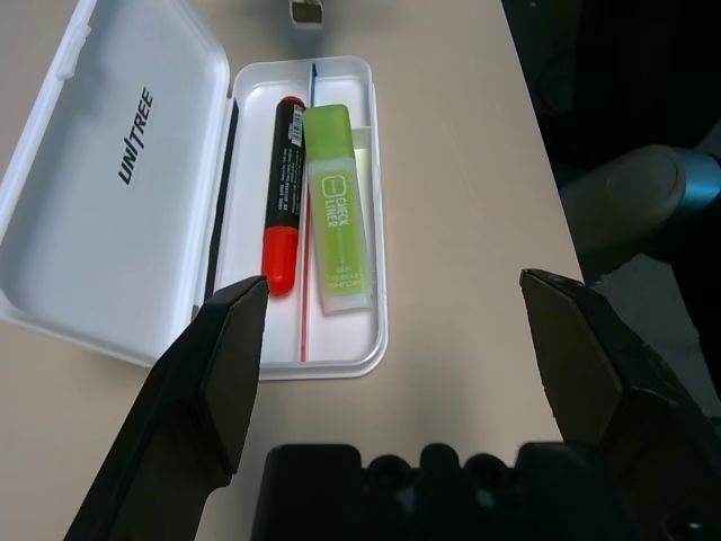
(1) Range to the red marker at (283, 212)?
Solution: Its depth is about 22.8 centimetres.
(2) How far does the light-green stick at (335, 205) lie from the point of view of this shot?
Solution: About 22.6 centimetres.
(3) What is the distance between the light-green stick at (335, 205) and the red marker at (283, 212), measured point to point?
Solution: They're about 2.7 centimetres apart.
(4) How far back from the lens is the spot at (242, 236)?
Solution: Its depth is about 23.1 centimetres.
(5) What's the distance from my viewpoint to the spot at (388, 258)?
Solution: Roughly 22.8 centimetres.
